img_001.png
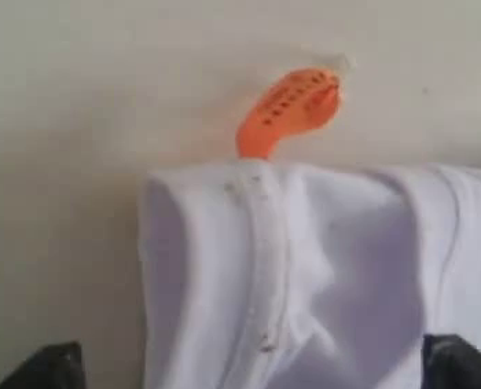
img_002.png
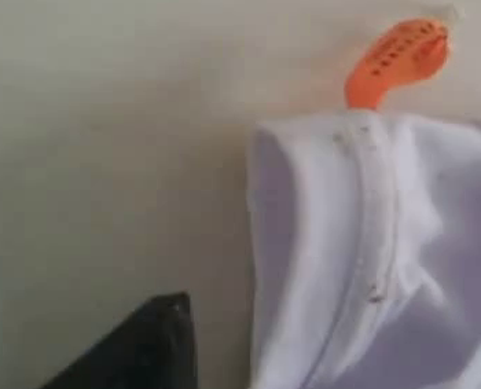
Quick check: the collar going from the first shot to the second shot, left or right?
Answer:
right
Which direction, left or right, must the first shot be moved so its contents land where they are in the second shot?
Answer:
right
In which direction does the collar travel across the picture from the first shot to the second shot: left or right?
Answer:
right
